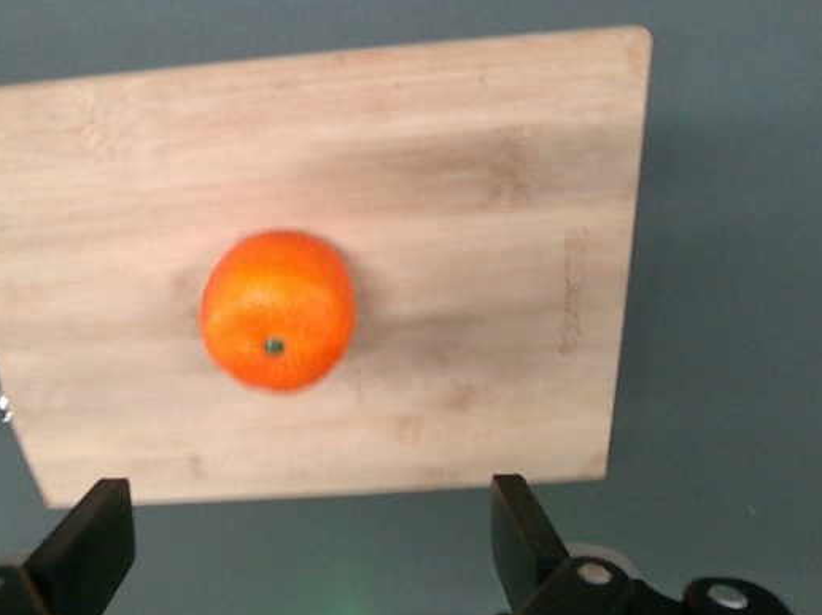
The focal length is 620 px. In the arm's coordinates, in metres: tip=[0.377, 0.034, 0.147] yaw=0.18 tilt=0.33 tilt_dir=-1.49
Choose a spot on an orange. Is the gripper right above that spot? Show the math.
Orange: pixel (279, 301)
Where the gripper would land: (335, 336)
Gap right in the image ≈ -0.021 m
Gap up in the image ≈ 0.017 m
Image right, in the arm's axes = (cos(yaw), sin(yaw)) = (cos(0.18), sin(0.18)) = (0.984, 0.179)
Image up, in the arm's axes = (-sin(yaw), cos(yaw)) = (-0.179, 0.984)
Move = gap right × image right + gap up × image up = -0.021 × (0.984, 0.179) + 0.017 × (-0.179, 0.984) = (-0.024, 0.013) m
New position = tip + move = (0.377, 0.034) + (-0.024, 0.013) = (0.353, 0.047) m
Length of the move = √((-0.024)² + 0.013²) = 0.027 m
Lined up (within 0.02 m)? 0.027 ≥ 0.02, so no
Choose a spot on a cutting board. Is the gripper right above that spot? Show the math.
Cutting board: pixel (466, 169)
Where the gripper would land: (335, 336)
Gap right in the image ≈ 0.058 m
Gap up in the image ≈ 0.058 m
Image right, in the arm's axes = (cos(yaw), sin(yaw)) = (cos(0.18), sin(0.18)) = (0.984, 0.179)
Image up, in the arm's axes = (-sin(yaw), cos(yaw)) = (-0.179, 0.984)
Move = gap right × image right + gap up × image up = 0.058 × (0.984, 0.179) + 0.058 × (-0.179, 0.984) = (0.047, 0.067) m
New position = tip + move = (0.377, 0.034) + (0.047, 0.067) = (0.424, 0.101) m
Length of the move = √(0.047² + 0.067²) = 0.082 m
Lined up (within 0.02 m)? 0.082 ≥ 0.02, so no
